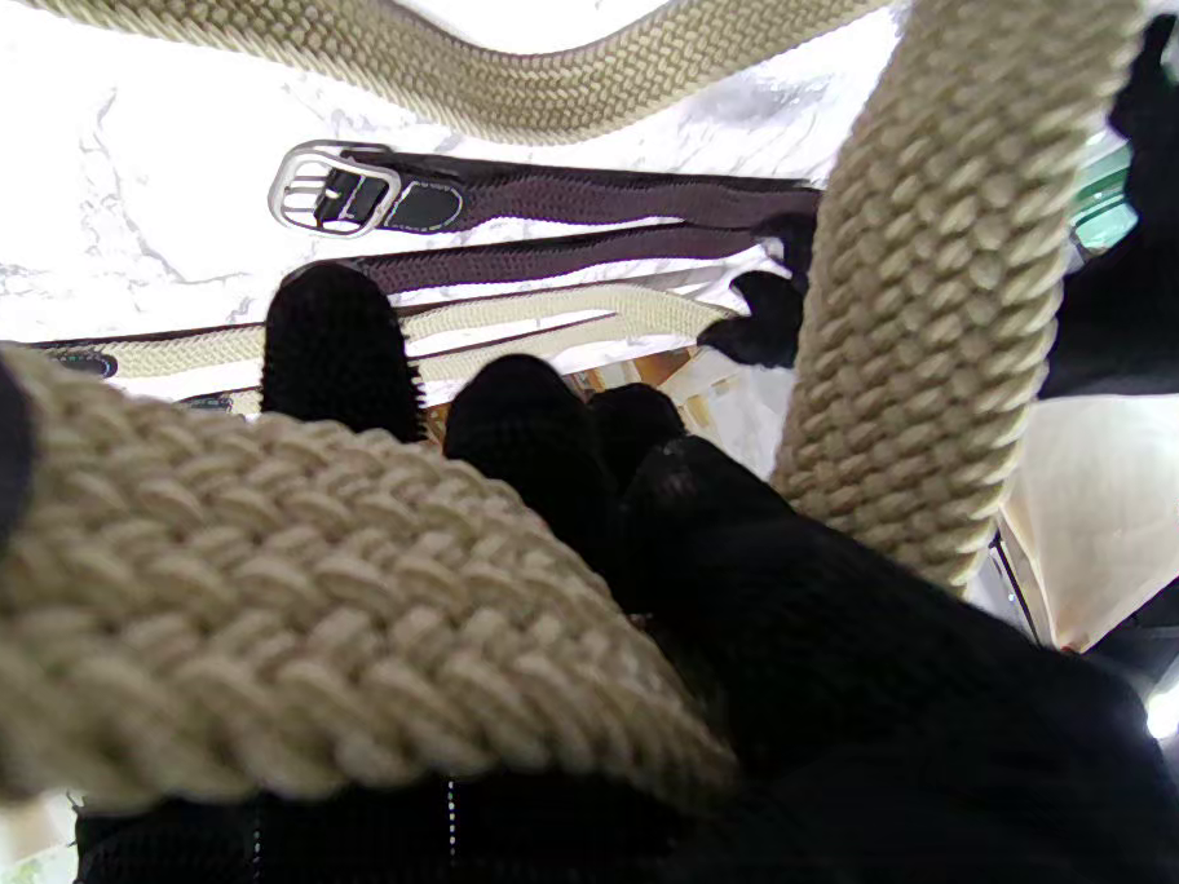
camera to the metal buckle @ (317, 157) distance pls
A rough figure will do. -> The depth is 10 inches.
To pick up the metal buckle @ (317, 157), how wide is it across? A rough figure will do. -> 2 inches
